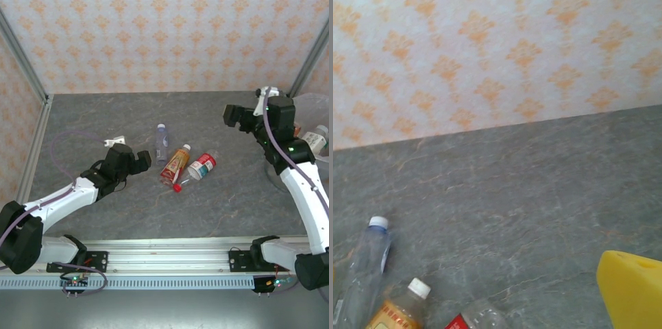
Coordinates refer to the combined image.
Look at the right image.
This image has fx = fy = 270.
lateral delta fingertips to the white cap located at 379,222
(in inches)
left by 5.9

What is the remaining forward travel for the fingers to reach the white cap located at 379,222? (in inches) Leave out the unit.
12.2

